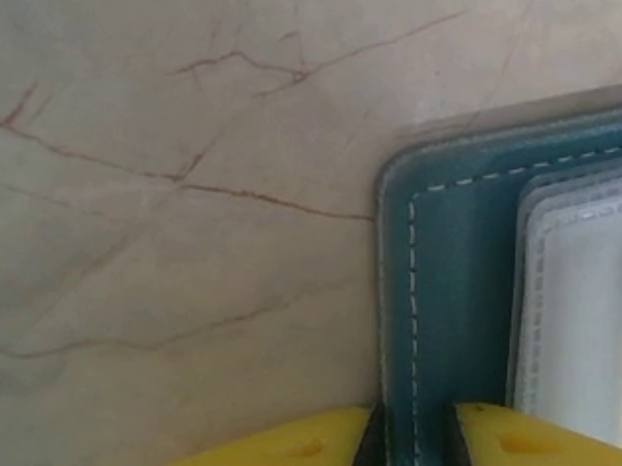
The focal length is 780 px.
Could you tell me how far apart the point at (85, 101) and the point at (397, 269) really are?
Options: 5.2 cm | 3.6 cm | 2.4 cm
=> 3.6 cm
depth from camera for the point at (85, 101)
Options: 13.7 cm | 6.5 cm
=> 6.5 cm
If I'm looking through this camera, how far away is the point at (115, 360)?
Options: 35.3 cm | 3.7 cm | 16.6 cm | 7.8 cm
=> 7.8 cm
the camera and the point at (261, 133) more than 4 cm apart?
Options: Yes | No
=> Yes
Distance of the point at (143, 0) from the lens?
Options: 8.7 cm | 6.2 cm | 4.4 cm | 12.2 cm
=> 6.2 cm
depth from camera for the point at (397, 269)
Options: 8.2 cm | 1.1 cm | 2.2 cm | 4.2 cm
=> 8.2 cm
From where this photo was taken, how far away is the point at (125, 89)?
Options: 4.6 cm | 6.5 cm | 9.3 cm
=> 6.5 cm
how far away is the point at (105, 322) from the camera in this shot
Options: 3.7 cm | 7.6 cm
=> 7.6 cm
